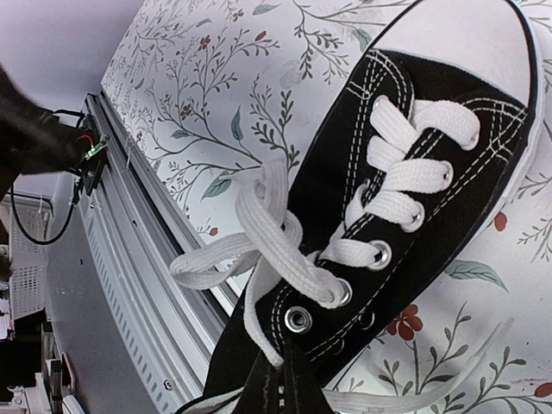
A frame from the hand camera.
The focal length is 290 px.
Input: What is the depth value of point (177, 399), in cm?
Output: 20.2
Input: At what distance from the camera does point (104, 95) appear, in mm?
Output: 468
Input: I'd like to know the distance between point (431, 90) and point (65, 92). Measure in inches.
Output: 28.0
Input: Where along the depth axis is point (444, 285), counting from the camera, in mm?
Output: 111
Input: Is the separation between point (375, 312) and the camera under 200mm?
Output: Yes
